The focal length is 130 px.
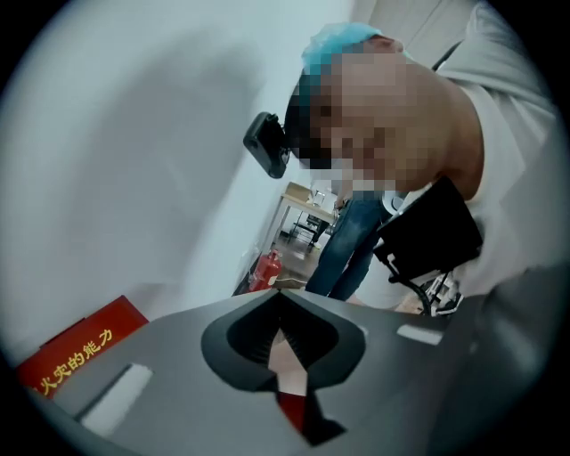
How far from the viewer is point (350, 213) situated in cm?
67.8

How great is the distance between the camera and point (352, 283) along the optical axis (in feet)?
2.485

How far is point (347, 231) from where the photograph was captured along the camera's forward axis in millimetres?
677
